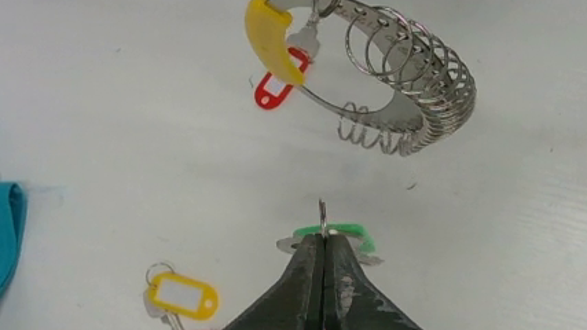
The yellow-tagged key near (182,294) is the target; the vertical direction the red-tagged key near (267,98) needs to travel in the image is down.
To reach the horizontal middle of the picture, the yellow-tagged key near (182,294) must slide right.
